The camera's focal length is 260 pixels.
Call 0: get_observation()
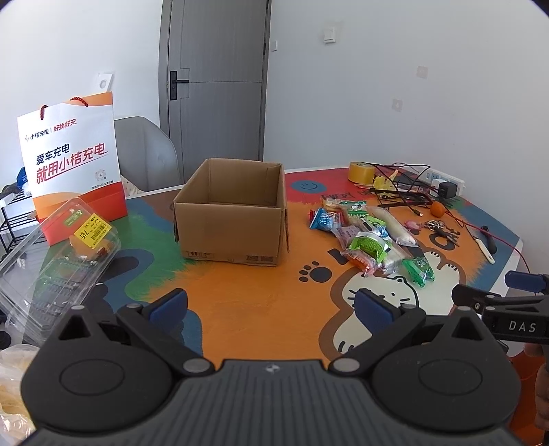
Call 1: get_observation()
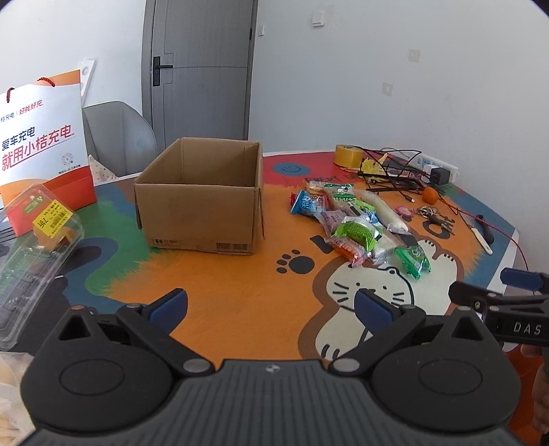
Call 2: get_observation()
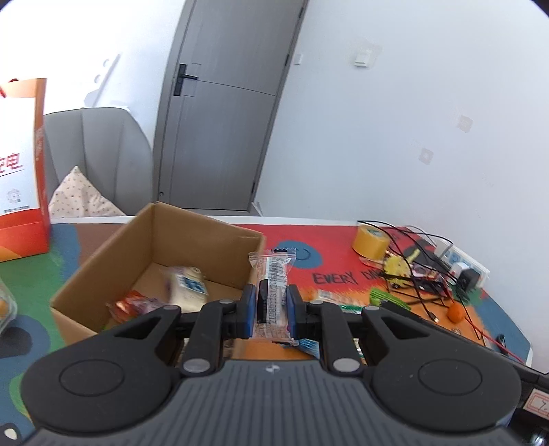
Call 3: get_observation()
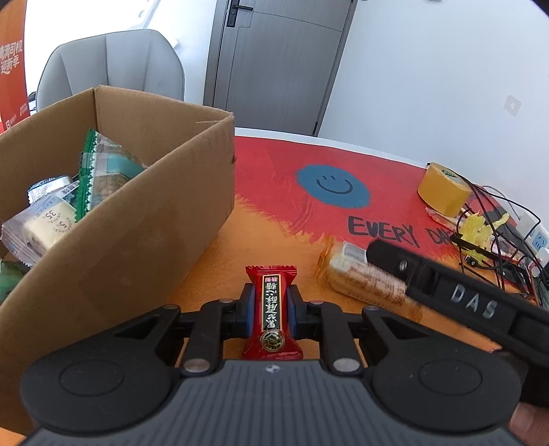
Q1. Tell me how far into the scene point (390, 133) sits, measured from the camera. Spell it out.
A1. one hundred centimetres

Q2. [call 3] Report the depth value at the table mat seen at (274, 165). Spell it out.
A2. thirty-one centimetres

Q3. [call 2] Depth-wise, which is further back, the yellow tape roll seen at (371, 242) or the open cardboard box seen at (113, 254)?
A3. the yellow tape roll

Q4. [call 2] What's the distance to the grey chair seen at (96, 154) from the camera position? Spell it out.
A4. sixty-seven centimetres

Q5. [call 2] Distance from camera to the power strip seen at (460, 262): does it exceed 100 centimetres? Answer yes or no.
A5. no

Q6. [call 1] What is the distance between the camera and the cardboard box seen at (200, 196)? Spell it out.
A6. twenty-eight centimetres

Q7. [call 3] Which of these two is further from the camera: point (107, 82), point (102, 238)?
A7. point (107, 82)

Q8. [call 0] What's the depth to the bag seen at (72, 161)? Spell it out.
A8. thirty-five centimetres

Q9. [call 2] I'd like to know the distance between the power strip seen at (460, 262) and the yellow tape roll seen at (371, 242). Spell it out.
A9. twenty-nine centimetres

